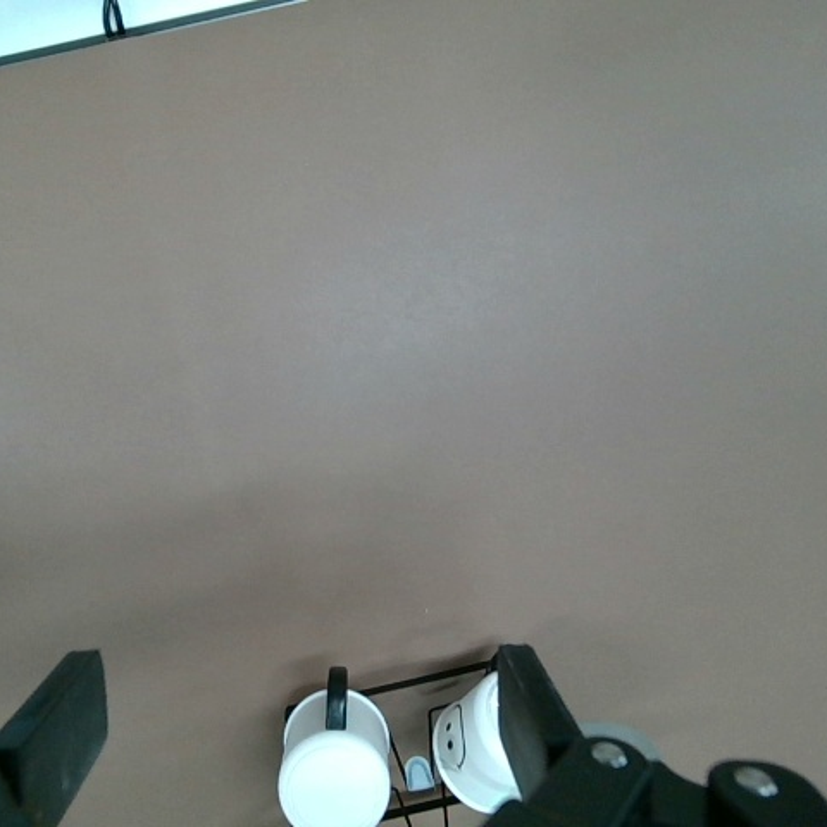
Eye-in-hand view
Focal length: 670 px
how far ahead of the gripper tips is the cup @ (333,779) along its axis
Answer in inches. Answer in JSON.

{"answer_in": 13}

